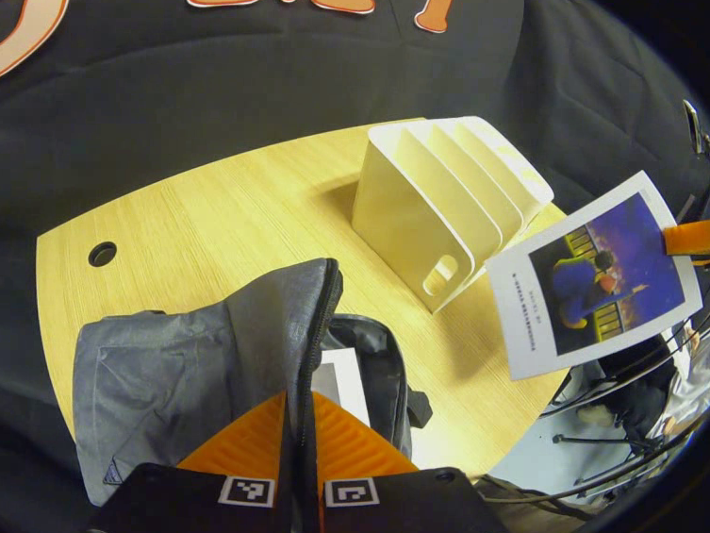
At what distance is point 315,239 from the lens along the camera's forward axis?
49.3 centimetres

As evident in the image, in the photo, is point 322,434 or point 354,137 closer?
point 322,434

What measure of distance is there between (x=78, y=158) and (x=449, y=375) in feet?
2.35

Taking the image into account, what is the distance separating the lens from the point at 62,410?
20.8 centimetres

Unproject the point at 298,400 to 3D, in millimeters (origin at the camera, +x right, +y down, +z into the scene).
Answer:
(-23, 67, 119)

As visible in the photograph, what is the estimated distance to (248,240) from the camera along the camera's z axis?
46.1 cm

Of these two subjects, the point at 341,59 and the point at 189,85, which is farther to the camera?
the point at 341,59

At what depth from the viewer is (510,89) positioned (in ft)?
2.42

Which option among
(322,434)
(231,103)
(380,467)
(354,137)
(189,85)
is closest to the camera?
(380,467)

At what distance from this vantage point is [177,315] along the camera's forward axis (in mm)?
334

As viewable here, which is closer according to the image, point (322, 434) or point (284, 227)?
point (322, 434)

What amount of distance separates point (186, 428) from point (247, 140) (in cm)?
61.2

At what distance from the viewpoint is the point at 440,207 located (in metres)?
0.44

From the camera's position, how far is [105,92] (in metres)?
0.26

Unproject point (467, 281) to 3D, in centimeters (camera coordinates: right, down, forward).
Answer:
(16.4, 2.3, 41.5)

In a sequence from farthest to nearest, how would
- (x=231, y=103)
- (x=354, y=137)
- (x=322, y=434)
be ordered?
(x=354, y=137), (x=231, y=103), (x=322, y=434)

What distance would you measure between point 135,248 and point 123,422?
12.53 inches

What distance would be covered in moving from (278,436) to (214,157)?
624 mm

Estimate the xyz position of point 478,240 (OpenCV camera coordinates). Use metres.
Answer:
(0.184, -0.044, 0.417)

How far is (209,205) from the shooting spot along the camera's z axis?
1.603 ft

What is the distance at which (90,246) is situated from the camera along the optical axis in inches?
14.84

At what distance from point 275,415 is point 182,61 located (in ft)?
1.74

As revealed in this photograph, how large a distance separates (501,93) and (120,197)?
1.13 meters
